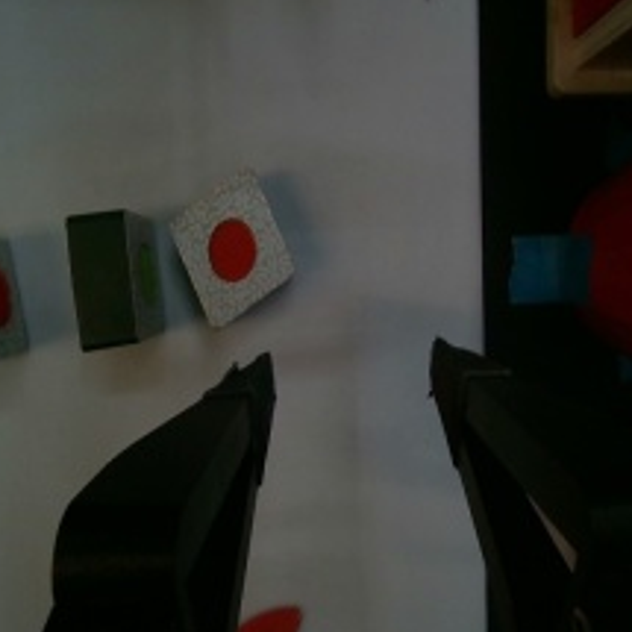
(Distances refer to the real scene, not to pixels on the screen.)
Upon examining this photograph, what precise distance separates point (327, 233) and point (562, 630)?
150mm

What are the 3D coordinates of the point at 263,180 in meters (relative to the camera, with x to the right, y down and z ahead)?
(-0.023, -0.045, 0.205)

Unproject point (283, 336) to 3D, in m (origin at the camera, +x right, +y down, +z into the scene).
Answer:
(-0.014, 0.007, 0.208)

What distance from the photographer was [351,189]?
20.6 centimetres

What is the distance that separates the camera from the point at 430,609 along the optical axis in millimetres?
215

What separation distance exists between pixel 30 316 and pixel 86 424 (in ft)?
0.14

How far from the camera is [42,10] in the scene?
0.652 feet

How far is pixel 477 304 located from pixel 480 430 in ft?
0.36

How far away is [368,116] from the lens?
20.5cm

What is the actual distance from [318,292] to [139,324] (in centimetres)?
7.6

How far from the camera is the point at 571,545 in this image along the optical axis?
74 mm

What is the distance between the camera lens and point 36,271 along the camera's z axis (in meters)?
0.20

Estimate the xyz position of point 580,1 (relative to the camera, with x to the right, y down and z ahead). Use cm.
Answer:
(11.5, -10.3, 19.5)

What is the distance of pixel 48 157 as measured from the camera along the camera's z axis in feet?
0.66

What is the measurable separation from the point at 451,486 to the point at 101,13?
0.729ft

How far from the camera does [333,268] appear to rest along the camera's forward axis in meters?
0.21

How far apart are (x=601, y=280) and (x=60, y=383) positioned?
0.784 ft

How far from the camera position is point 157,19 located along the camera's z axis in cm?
20.1
